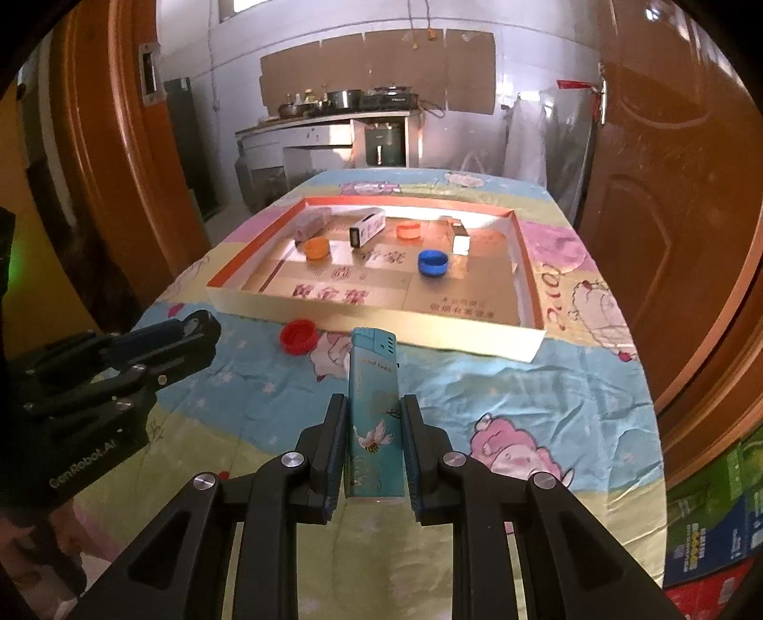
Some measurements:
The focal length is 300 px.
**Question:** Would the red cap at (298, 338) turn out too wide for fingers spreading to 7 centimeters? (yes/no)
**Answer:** No

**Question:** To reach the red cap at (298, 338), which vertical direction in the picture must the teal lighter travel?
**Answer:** Up

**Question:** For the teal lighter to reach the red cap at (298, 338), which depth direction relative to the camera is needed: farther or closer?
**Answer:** Farther

